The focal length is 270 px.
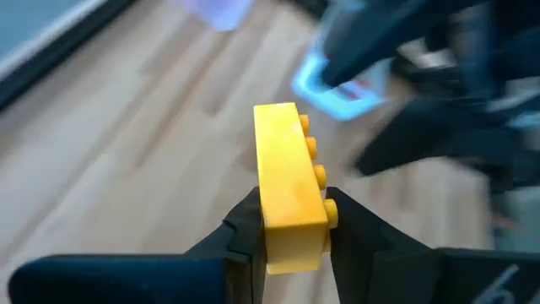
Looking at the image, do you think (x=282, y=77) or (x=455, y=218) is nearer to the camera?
(x=282, y=77)

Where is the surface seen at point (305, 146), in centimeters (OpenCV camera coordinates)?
(1.3, -0.3, 10.6)

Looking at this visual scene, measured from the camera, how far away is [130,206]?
294mm

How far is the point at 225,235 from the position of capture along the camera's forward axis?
0.07m

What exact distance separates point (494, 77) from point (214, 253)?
14.3 cm

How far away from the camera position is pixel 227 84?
41.1 cm

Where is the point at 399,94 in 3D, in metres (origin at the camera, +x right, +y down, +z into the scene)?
(0.278, -0.132, 0.593)

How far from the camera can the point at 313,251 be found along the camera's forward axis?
0.09 m

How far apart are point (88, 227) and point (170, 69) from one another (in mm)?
225

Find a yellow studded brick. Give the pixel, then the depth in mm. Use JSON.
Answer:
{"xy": [287, 169], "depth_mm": 99}

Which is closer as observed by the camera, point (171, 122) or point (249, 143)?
point (171, 122)

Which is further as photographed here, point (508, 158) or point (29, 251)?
point (29, 251)

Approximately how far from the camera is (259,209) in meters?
0.09

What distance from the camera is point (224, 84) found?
16.09 inches

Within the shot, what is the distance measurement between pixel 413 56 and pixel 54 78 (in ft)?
2.02

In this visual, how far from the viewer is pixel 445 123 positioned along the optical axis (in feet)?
0.41

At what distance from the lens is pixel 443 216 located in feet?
1.64

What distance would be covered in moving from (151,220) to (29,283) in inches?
11.30
